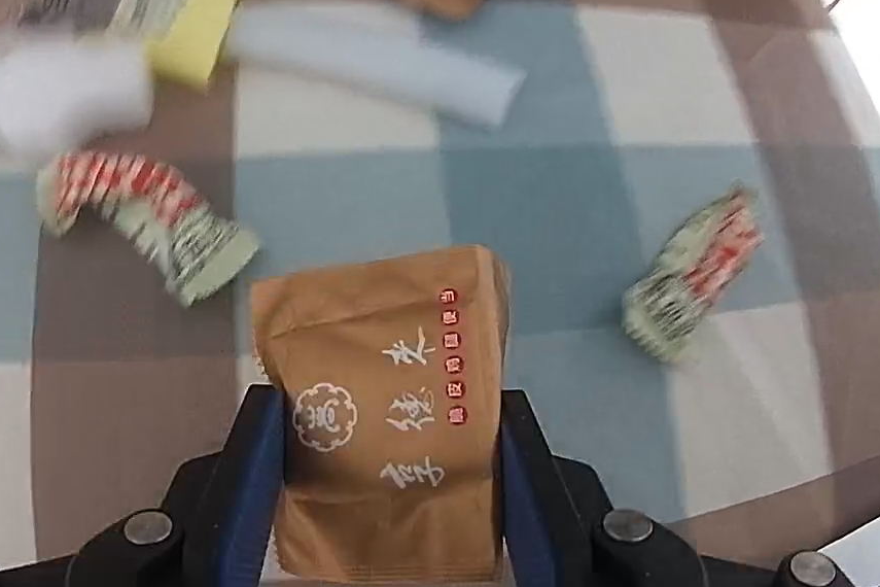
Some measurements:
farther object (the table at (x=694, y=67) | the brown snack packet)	the table
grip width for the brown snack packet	1.4 inches
